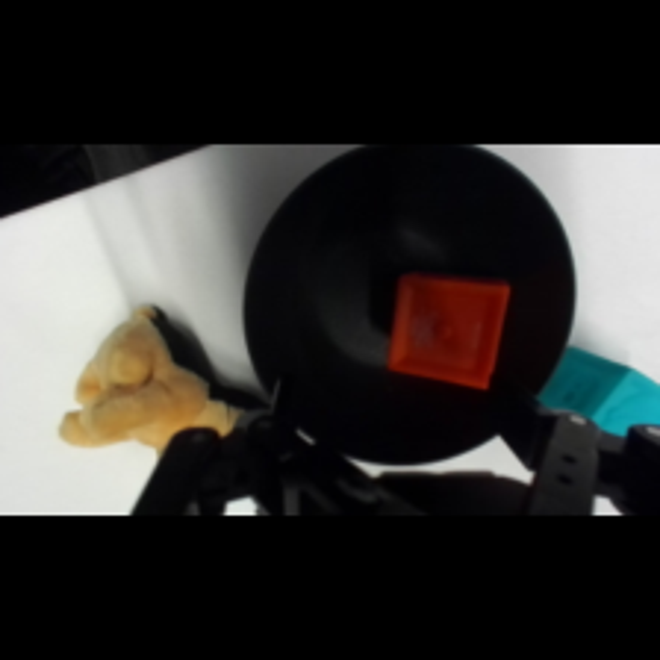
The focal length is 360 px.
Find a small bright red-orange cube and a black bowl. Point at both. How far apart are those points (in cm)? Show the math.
Small bright red-orange cube: at (449, 331), depth ≈ 19.9 cm
Black bowl: at (325, 272), depth ≈ 23.6 cm
Gap in the image plane ≈ 8.0 cm
Depth gap = 23.6 − 19.9 = 3.7 cm
Total distance = √(gap in the image plane² + depth gap²) = √(8.0² + 3.7²) = 8.8 cm
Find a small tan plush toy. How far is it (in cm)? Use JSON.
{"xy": [134, 387], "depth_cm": 19.0}
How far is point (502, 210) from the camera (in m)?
0.195
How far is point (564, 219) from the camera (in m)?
0.241
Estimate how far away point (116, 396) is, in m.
0.182
